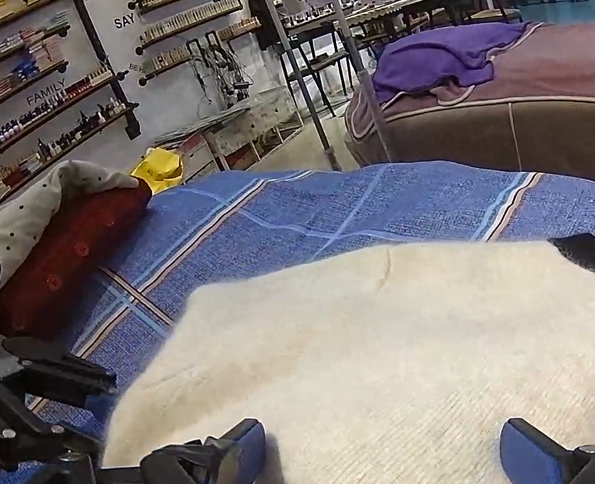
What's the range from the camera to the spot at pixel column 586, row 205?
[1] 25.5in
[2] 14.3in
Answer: [2]
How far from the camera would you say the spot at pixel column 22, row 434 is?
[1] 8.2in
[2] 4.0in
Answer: [1]
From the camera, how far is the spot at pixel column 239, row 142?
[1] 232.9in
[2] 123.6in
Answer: [2]
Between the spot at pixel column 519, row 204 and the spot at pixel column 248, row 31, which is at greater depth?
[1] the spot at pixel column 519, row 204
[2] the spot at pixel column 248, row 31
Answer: [2]
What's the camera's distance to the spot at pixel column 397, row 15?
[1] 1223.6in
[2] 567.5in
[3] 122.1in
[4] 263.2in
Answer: [3]
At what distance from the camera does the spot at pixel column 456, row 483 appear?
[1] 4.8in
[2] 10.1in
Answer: [1]
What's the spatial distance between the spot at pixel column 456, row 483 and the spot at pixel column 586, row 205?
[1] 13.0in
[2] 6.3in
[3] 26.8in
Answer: [1]
